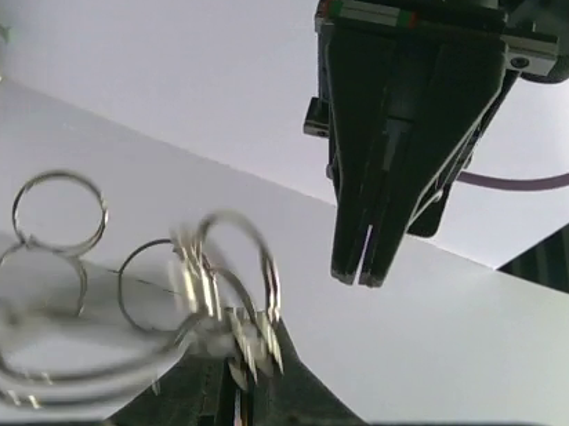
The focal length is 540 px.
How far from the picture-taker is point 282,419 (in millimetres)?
72

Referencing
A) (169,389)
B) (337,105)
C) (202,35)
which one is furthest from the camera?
(202,35)

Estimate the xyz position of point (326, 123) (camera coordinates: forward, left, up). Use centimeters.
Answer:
(25.9, -2.0, 4.2)

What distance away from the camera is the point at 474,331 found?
877mm

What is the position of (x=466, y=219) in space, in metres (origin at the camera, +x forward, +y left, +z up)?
(0.837, -0.278, -0.011)

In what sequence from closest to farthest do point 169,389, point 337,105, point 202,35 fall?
point 169,389 < point 337,105 < point 202,35

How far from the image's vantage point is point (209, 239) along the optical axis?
0.824 metres

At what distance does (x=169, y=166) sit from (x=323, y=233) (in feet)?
0.909

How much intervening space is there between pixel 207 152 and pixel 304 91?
0.210m

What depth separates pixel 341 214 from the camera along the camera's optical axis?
157 mm

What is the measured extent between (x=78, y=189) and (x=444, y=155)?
70.9 cm

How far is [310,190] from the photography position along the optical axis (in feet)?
3.128

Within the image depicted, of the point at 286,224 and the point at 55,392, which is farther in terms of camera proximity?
the point at 286,224

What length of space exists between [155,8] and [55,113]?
0.817 feet

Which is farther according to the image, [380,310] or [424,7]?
[380,310]

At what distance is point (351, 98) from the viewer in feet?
0.553

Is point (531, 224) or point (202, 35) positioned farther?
point (531, 224)

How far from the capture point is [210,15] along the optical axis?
27.82 inches

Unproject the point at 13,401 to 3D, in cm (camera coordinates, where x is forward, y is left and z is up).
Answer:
(60.0, 31.4, -21.8)

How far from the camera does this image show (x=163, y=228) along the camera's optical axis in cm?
80.2

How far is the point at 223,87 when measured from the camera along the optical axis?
0.796 m

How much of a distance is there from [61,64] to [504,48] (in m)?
0.751
